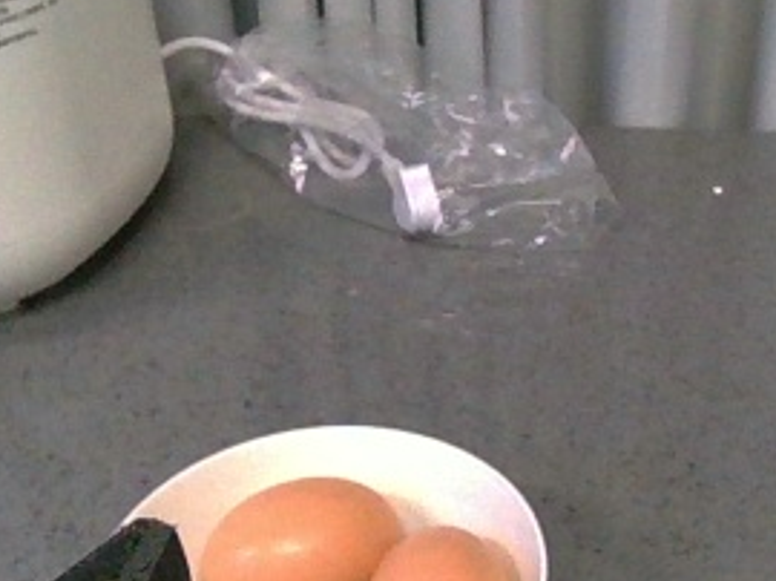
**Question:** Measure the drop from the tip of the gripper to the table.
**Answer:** 7.6 inches

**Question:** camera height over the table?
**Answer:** 10.4 inches

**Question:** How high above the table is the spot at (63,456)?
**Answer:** 0.0 inches

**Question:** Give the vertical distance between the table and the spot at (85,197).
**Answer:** 2.0 inches

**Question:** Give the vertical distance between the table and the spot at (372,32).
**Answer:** 2.3 inches

